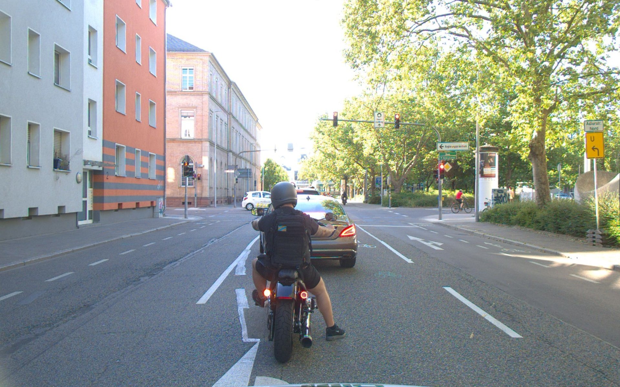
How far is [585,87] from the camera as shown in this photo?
23.7m

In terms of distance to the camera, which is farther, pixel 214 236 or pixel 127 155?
pixel 127 155

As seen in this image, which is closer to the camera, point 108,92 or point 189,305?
point 189,305

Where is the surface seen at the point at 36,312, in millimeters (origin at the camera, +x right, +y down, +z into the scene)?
(-3654, 1532, 6840)

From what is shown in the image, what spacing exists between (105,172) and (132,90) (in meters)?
5.17

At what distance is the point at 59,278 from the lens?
31.7ft

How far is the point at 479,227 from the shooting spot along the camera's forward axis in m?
22.5

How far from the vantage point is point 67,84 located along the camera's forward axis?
1869 centimetres

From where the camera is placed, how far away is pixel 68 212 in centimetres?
1846

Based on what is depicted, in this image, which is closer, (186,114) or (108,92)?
(108,92)

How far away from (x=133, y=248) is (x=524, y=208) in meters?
15.3

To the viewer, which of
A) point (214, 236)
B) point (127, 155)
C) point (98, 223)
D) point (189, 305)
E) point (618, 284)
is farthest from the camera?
point (127, 155)

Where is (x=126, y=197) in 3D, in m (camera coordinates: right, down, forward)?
(-8.88, 0.32, 24.61)

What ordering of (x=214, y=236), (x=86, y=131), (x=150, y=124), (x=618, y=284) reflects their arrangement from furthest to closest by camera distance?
(x=150, y=124), (x=86, y=131), (x=214, y=236), (x=618, y=284)

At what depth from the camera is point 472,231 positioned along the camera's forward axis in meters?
21.6

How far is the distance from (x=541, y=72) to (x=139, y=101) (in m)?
19.0

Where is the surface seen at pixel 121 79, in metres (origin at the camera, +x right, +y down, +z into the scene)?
(-8.83, -4.82, 23.76)

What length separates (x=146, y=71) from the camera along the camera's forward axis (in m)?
27.6

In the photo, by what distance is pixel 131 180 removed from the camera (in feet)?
83.0

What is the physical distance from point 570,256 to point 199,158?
39.0 metres

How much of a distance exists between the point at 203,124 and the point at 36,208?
32.4 m

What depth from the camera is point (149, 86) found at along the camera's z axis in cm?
2823

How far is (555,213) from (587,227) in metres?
2.10
